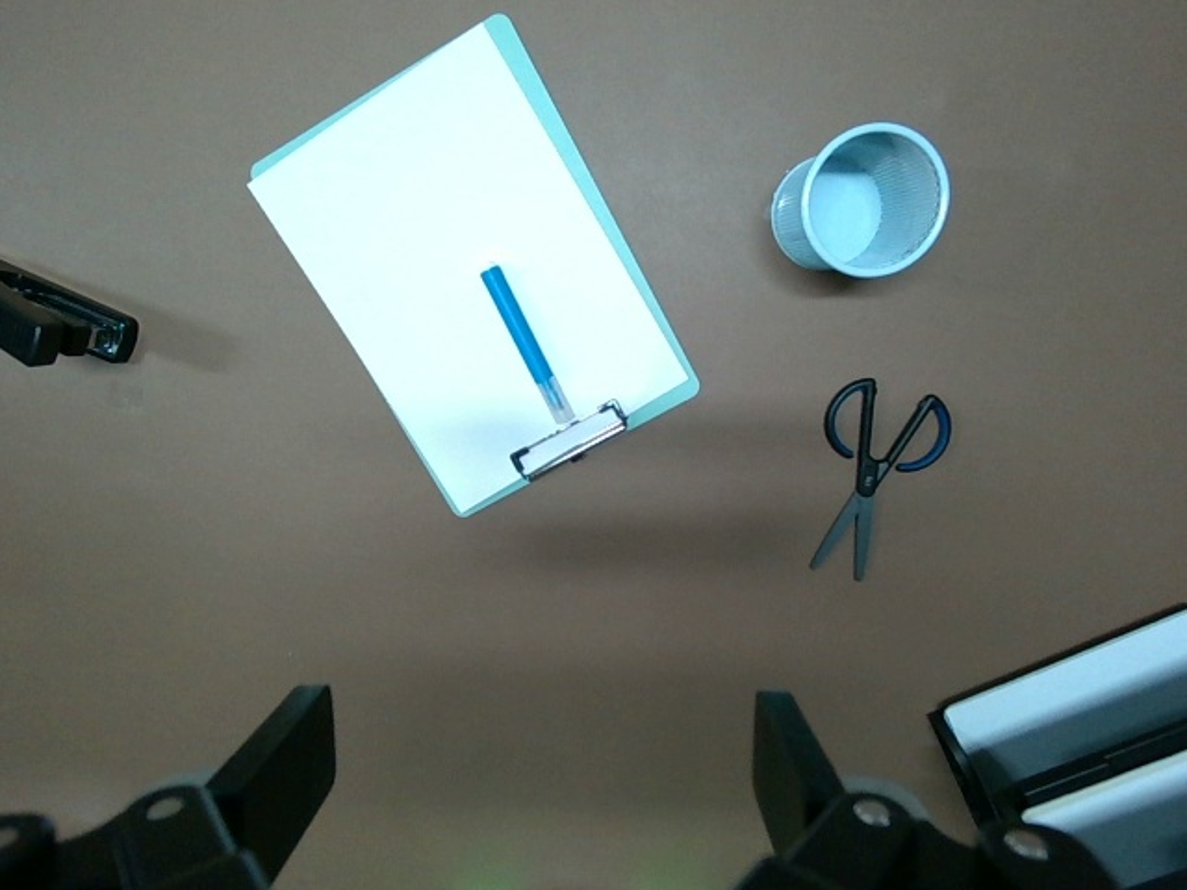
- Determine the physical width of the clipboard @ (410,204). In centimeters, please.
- 22.2 cm wide.
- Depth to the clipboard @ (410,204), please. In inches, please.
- I'd say 20.9 in.
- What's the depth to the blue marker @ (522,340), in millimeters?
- It's roughly 539 mm from the lens.
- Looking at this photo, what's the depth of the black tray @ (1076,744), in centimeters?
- Its depth is about 58.2 cm.
